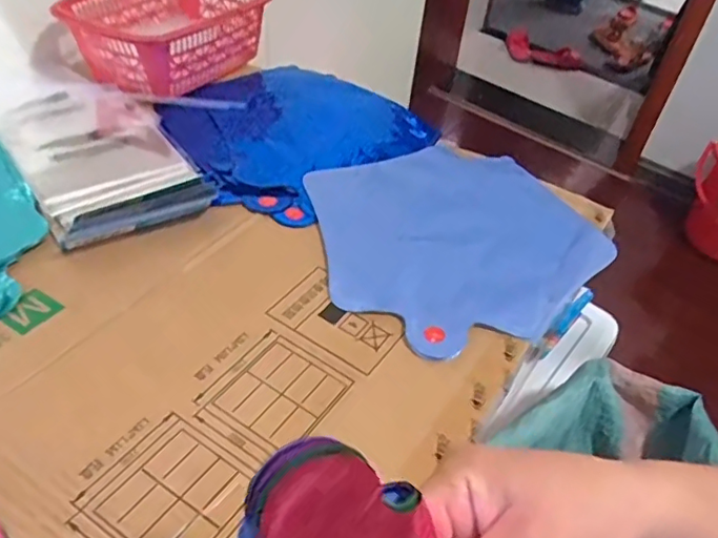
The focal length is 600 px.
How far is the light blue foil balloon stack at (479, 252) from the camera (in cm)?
51.4
